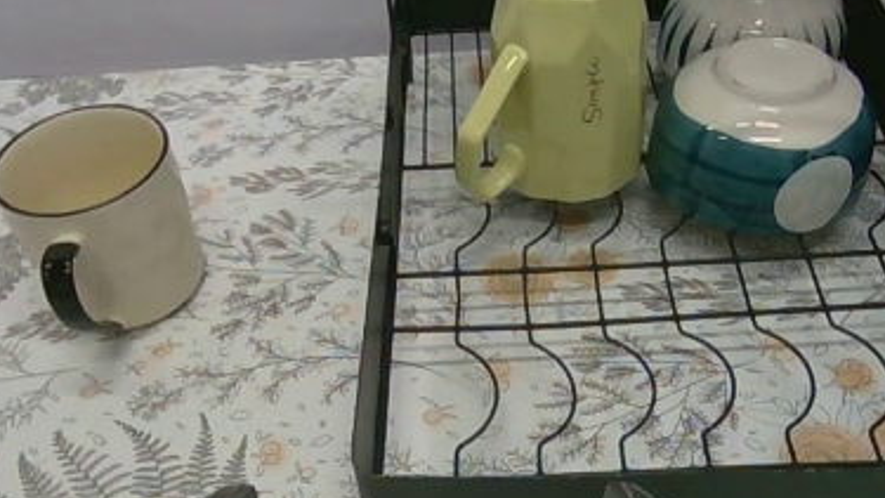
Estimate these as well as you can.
If the teal bowl at (x=761, y=142) were picked up and set down at the cream mug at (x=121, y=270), it would have traveled across the image to the left.
In image terms, the vertical direction the cream mug must move to reach the teal bowl at (x=761, y=142) is up.
